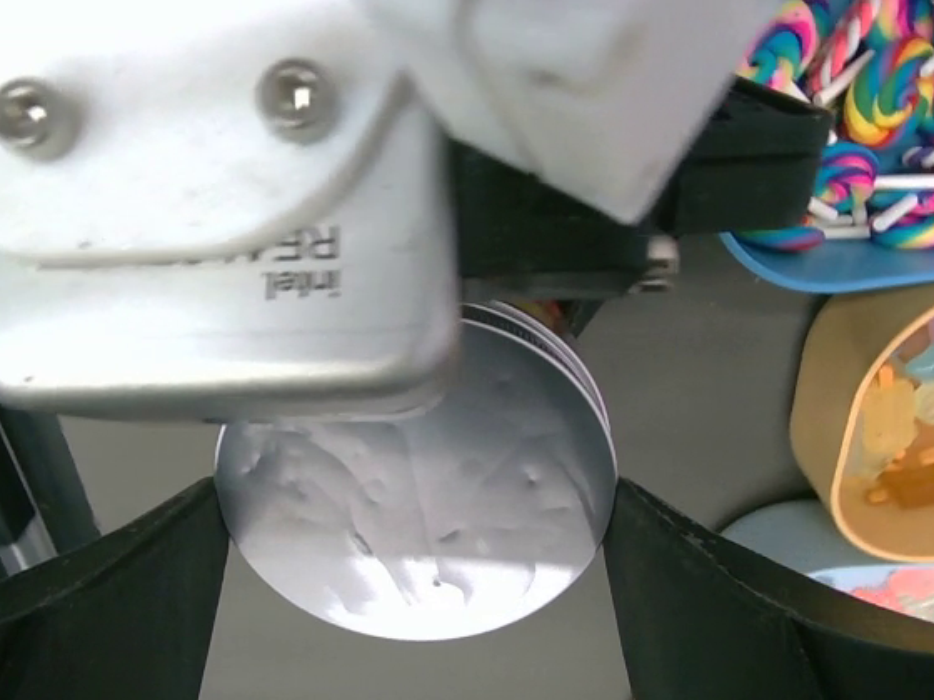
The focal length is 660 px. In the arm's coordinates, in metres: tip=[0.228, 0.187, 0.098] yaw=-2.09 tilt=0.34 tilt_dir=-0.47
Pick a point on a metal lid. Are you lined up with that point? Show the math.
Metal lid: at (437, 525)
Where the gripper would land: (419, 490)
Error right in the picture ~ 0.004 m
Error up in the picture ~ 0.000 m
Picture right, in the arm's axes = (cos(yaw), sin(yaw)) = (cos(-2.09), sin(-2.09)) = (-0.496, -0.868)
Picture up, in the arm's axes = (-sin(yaw), cos(yaw)) = (0.868, -0.496)
Move = error right * picture right + error up * picture up = 0.004 * (-0.496, -0.868) + 0.000 * (0.868, -0.496) = (-0.002, -0.003) m
New position = tip + move = (0.228, 0.187) + (-0.002, -0.003) = (0.226, 0.184) m
Distance to move = sqrt((-0.002)**2 + (-0.003)**2) = 0.004 m
Lined up (within 0.02 m)? 0.004 < 0.02, so yes
